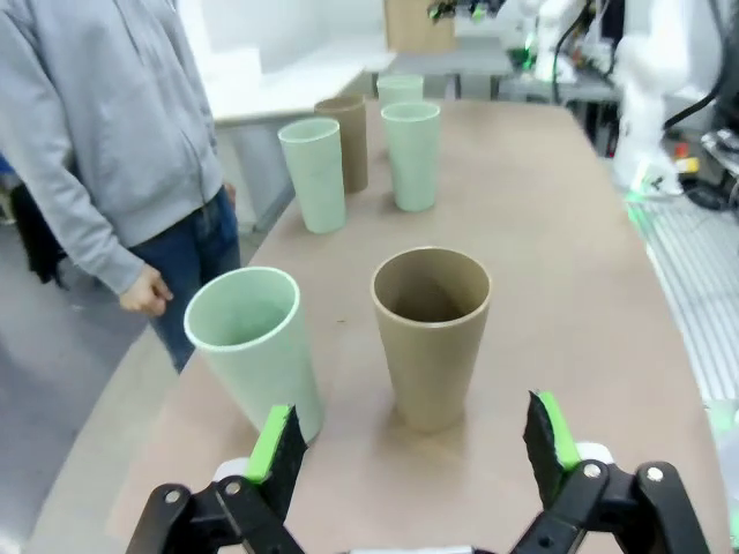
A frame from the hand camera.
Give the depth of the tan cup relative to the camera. About 26.8 cm
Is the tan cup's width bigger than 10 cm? No
